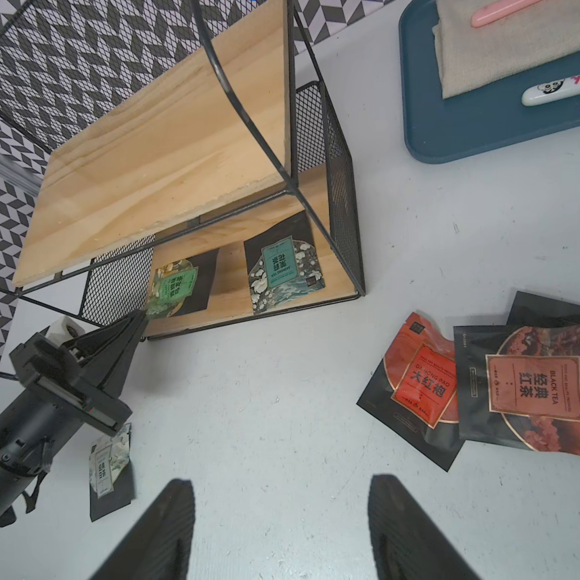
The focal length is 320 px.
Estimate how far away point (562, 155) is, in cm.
26.1
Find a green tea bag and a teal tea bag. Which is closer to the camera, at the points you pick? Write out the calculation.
Green tea bag: pixel (174, 290), depth ≈ 40.4 cm
Teal tea bag: pixel (283, 268), depth ≈ 33.2 cm
Comparison: 33.2 < 40.4
Answer: teal tea bag
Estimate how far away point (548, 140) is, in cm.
26.9
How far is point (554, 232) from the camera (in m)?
0.248
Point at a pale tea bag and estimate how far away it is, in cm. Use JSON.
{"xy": [109, 459], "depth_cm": 38.3}
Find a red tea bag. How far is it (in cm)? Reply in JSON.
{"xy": [419, 385], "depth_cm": 25.2}
